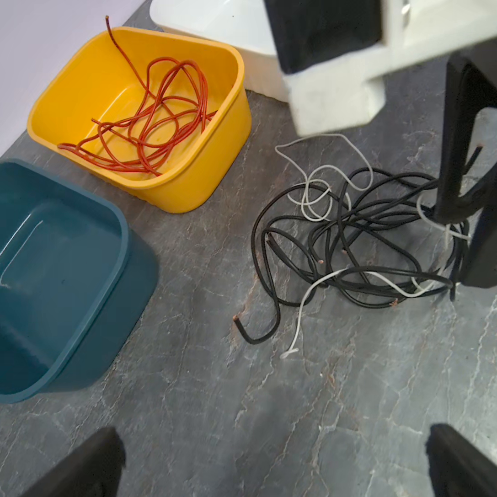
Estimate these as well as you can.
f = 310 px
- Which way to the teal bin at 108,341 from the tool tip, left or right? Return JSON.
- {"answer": "left"}
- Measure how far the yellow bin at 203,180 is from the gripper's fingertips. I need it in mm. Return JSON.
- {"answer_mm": 246}
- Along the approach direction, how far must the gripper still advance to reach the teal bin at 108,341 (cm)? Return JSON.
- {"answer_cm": 14.8}
